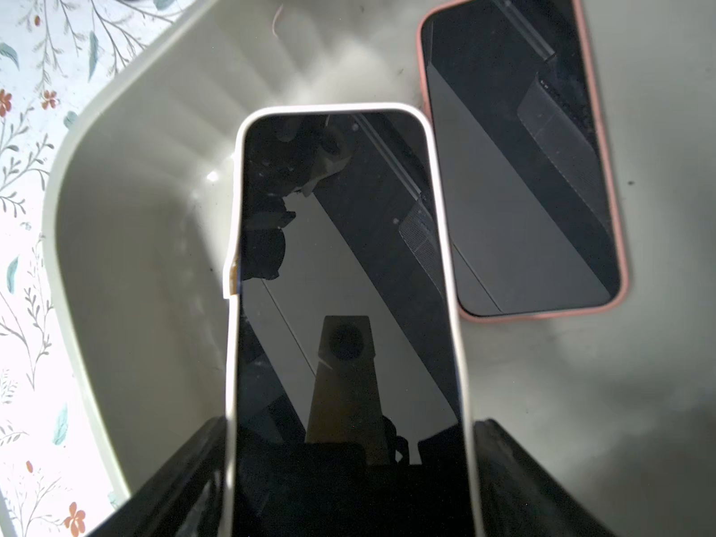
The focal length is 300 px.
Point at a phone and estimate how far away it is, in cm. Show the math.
Location: (352, 457)
Opposite edges: (229, 325), (457, 318)
Size in pixels = √((457 − 229)² + (325 − 318)²) = 228 px
Actual size ≈ 7.4 cm
Distance from the camera = focal length × actual size / size in pixels = 300 × 7.4 / 228 = 9.7 cm
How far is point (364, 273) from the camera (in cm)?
11.4
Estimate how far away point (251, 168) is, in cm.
10.8
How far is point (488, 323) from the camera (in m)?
0.147
